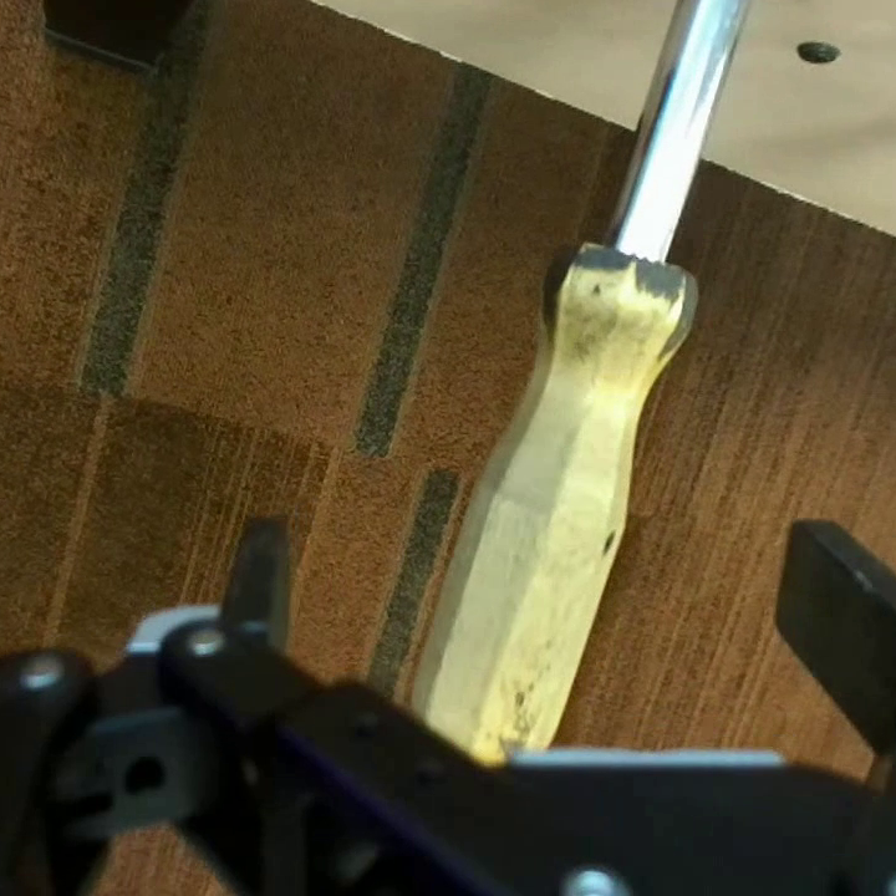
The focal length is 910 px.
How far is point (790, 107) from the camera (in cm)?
38.8
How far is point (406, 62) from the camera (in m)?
1.020
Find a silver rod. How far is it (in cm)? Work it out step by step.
Location: (686, 117)
Edges: (644, 113), (706, 132)
Size in pixels = √((706 - 644)² + (132 - 113)²) = 65 px
Actual size ≈ 1.5 cm
Distance from the camera = focal length × actual size / size in pixels = 910 × 1.5 / 65 = 21.0 cm
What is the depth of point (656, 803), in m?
0.090
